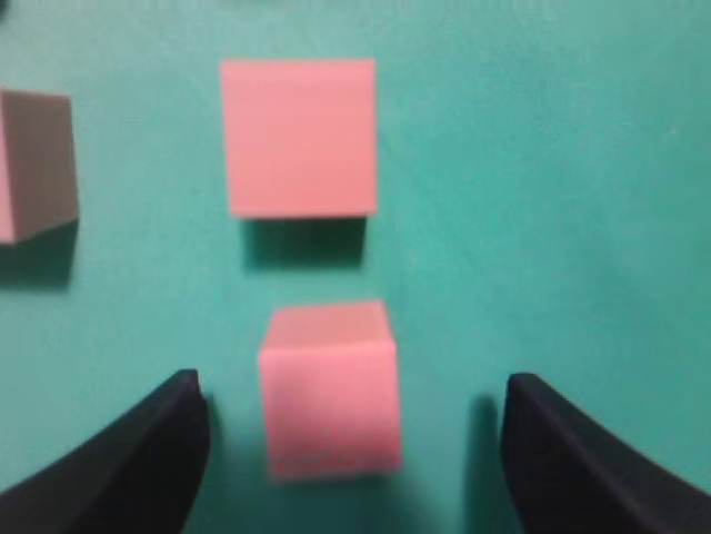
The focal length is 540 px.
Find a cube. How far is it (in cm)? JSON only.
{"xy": [38, 169], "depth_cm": 11.9}
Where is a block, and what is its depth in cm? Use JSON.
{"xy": [300, 117], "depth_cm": 10.7}
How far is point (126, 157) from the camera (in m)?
0.136
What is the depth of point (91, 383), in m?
0.149
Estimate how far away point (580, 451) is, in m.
0.085
